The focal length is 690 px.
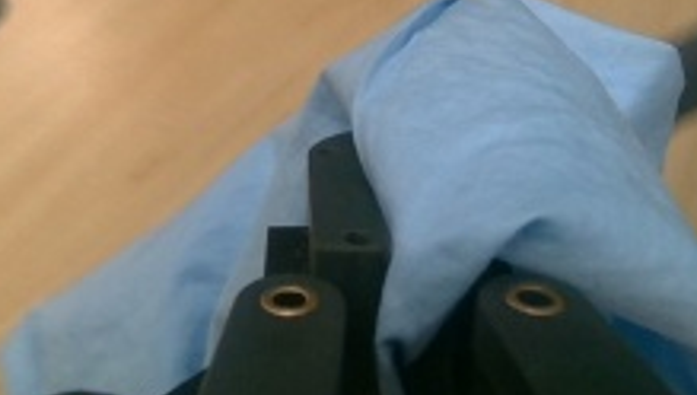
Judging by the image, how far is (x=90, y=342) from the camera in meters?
0.221

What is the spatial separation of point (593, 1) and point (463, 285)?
1.011 ft

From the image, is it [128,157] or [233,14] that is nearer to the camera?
[128,157]

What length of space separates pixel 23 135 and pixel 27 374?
116mm

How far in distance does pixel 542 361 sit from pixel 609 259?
2.4cm

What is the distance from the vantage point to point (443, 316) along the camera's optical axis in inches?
3.24

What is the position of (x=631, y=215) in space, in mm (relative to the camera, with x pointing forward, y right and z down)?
(86, 34, 2)

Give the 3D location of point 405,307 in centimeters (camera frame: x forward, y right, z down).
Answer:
(8.1, 0.6, 1.3)

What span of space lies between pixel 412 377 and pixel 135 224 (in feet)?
0.662

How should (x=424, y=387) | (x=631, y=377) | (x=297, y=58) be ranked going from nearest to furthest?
1. (x=631, y=377)
2. (x=424, y=387)
3. (x=297, y=58)

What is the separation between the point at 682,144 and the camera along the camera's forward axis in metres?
0.294

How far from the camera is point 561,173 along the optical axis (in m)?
0.086

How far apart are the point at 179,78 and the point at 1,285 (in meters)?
0.119

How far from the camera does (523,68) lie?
0.324 feet

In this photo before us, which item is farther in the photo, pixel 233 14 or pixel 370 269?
pixel 233 14

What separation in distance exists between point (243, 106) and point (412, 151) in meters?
0.220

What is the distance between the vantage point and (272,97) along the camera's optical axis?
0.306 metres

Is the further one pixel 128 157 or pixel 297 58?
pixel 297 58

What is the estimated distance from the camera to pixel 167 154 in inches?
11.25

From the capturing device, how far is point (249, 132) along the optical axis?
0.294 meters

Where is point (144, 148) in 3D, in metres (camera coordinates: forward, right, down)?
(0.287, -0.087, -0.021)

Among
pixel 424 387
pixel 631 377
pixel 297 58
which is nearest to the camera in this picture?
pixel 631 377

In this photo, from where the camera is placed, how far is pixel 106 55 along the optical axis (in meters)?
0.320
